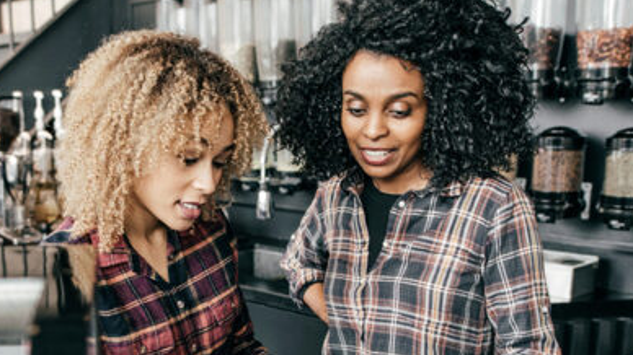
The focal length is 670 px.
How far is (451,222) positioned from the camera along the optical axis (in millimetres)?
1331

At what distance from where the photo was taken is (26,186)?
8.51 feet

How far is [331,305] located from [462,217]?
0.35 m

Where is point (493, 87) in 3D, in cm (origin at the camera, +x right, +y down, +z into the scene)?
(36, -19, 142)

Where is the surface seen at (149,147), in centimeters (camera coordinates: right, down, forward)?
(-28, -5, 109)

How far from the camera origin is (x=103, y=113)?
3.62 ft

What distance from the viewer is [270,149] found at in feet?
8.29

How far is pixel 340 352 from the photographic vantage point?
4.76 feet

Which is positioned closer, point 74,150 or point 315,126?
point 74,150

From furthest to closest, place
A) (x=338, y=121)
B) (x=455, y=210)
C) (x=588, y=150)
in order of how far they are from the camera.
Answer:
1. (x=588, y=150)
2. (x=338, y=121)
3. (x=455, y=210)

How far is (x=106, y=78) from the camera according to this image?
1.11m

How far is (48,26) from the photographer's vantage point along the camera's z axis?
146 inches

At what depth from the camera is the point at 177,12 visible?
10.1 feet

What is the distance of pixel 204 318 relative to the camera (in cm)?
121

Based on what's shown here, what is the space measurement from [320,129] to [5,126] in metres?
1.64

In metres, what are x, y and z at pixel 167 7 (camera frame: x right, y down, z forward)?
(-0.71, -0.80, 3.13)

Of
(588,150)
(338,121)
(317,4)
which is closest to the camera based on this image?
(338,121)

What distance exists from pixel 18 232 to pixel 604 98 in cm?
207

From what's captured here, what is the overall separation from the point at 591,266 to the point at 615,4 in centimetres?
72

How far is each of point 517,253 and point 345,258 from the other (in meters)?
0.38

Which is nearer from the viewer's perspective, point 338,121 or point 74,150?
point 74,150

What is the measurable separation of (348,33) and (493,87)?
0.32 m

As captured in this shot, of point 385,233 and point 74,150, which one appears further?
point 385,233
